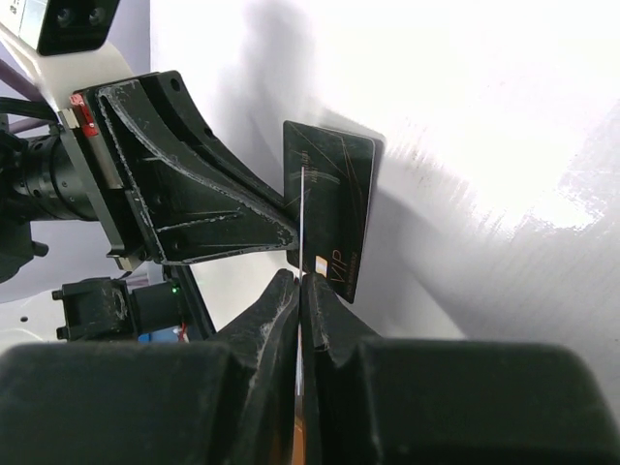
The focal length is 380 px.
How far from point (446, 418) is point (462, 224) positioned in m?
0.114

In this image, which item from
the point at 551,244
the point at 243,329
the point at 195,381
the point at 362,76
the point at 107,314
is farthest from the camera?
the point at 107,314

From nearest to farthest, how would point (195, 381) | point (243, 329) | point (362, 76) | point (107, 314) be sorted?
point (195, 381), point (243, 329), point (362, 76), point (107, 314)

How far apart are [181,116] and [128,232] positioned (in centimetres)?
7.1

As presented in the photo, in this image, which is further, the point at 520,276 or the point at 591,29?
the point at 520,276

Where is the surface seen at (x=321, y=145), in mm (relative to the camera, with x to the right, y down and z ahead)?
(7, -40, 183)

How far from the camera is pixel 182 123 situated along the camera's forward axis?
0.212 meters

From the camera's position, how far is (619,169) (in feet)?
0.308

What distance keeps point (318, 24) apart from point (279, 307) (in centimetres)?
15.3

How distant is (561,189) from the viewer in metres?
0.105

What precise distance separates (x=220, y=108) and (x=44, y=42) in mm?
155

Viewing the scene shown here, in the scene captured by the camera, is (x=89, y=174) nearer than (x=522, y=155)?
No

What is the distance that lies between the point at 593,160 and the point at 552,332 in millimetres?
51

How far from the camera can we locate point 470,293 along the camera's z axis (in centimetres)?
13.5

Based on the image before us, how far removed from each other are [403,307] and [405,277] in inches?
0.54

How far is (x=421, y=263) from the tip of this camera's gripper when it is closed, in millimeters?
49

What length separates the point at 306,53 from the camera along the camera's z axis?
0.201 metres

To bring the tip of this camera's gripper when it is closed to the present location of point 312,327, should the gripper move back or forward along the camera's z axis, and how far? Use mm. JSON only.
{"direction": "back", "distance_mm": 62}

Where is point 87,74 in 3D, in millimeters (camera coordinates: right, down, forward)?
(-113, -80, 194)

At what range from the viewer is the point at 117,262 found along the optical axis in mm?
211

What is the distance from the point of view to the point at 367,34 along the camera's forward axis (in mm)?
161

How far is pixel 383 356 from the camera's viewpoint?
3.3 cm

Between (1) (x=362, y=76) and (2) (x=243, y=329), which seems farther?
(1) (x=362, y=76)

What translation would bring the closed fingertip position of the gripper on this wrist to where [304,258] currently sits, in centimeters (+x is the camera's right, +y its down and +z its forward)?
(0.1, -0.2, 6.9)

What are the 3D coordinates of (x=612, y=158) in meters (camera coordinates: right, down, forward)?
(0.077, -0.018, 0.095)

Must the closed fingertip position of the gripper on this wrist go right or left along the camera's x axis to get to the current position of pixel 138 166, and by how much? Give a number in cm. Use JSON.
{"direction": "left", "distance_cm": 8.5}

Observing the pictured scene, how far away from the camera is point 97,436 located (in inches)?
1.14
